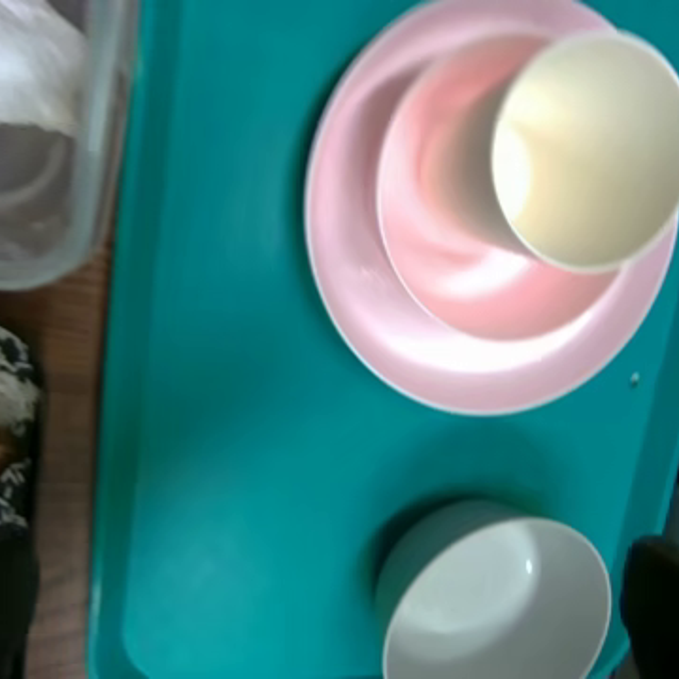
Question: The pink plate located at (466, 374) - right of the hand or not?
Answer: yes

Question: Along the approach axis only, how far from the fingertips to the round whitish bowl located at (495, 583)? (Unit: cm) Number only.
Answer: 17.3

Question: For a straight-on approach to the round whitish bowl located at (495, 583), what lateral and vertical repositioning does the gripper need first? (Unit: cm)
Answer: right by 9.0; down by 19.5

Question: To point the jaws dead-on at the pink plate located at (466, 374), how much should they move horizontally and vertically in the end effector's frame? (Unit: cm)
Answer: right by 6.6; down by 7.3

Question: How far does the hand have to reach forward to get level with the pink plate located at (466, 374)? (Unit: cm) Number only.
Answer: 19.1

